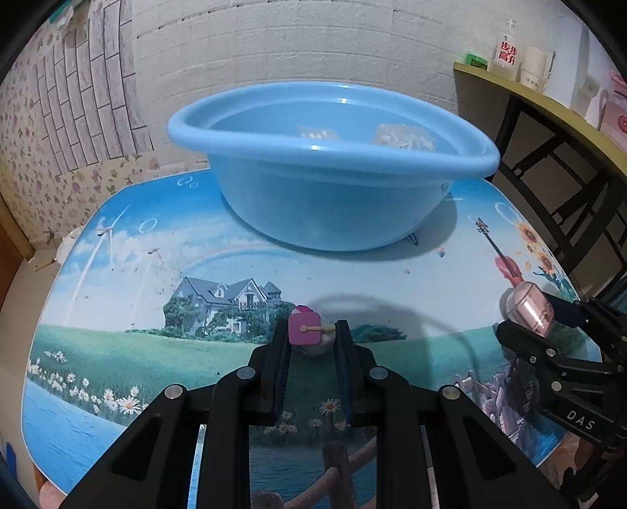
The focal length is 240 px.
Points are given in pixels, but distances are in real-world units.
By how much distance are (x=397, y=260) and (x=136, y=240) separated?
8.96 inches

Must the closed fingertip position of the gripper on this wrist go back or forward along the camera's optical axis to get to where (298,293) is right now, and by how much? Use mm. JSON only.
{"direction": "forward", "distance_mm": 20}

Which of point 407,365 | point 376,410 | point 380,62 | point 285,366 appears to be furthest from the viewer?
point 380,62

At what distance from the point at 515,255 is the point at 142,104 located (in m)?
0.90

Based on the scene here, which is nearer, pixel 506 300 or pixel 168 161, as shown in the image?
pixel 506 300

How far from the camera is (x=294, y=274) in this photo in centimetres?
16.0

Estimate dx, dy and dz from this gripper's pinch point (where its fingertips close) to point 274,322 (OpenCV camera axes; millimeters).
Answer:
(-22, -2, 6)

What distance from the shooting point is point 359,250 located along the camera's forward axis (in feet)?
0.58

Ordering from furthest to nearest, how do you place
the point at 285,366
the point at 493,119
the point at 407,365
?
the point at 493,119, the point at 407,365, the point at 285,366

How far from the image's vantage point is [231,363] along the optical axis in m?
0.12

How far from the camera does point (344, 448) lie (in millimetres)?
91

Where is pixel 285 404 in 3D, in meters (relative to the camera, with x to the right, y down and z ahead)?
(-0.014, 0.070, 0.106)

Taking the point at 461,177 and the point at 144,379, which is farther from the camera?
the point at 144,379

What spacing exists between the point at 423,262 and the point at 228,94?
24.5 cm

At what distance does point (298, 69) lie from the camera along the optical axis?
1.484 feet

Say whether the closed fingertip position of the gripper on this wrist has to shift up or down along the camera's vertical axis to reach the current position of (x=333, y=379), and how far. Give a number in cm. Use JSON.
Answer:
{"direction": "down", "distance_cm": 2.4}

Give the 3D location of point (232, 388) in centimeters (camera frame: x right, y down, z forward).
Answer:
(-2.6, 4.0, 6.7)

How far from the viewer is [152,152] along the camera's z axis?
59.2 cm

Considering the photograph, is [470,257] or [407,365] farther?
[470,257]

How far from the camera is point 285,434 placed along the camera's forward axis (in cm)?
9.6

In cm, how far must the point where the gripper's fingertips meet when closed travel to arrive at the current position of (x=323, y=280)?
3.7

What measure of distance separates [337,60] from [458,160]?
0.58 metres

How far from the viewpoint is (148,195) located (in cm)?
22.9

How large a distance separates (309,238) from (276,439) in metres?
0.12

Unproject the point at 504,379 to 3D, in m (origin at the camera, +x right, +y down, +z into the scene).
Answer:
(0.127, 0.076, 0.108)

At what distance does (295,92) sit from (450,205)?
22.3 centimetres

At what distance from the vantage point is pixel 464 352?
0.405 feet
